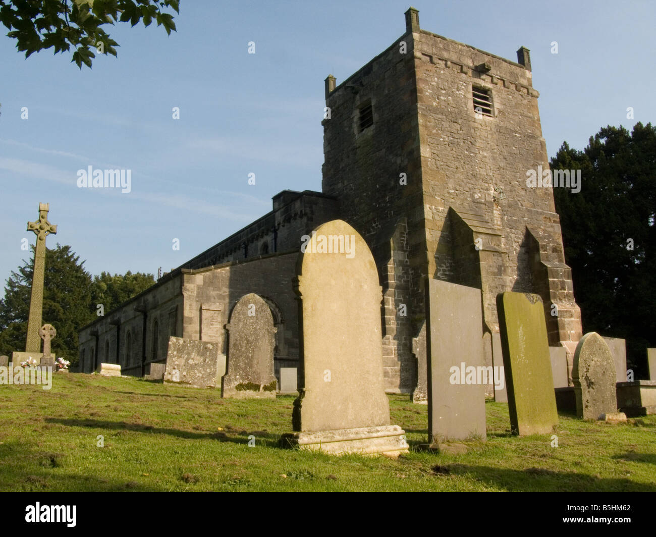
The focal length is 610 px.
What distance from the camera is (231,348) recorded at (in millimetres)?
12516

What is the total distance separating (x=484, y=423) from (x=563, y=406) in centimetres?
491

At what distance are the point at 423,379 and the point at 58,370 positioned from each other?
10088 millimetres

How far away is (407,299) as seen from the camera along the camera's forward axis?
63.8ft

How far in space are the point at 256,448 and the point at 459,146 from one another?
17.1 metres

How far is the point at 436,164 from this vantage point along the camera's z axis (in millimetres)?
20578

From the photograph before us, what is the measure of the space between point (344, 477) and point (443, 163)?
55.5ft

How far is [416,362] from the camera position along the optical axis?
43.2 feet

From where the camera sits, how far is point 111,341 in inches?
1173

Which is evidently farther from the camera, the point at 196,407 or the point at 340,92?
the point at 340,92

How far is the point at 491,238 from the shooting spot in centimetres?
1956

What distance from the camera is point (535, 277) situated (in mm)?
21344

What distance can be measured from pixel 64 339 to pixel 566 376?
39621 millimetres

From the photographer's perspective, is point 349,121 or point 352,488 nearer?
point 352,488

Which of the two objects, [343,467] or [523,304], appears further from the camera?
[523,304]

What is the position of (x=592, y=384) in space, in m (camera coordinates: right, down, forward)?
(4.49, 1.97, 10.34)

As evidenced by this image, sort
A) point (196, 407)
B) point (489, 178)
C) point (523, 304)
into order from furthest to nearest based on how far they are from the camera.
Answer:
point (489, 178) → point (196, 407) → point (523, 304)

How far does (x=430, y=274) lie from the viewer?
18828 millimetres

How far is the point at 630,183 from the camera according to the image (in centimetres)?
2930

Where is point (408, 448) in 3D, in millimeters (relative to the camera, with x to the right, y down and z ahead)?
(905, 2016, 6797)

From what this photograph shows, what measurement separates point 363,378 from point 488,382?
819cm

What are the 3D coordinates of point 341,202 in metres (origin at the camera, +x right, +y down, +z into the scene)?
(0.55, -2.63, 24.25)
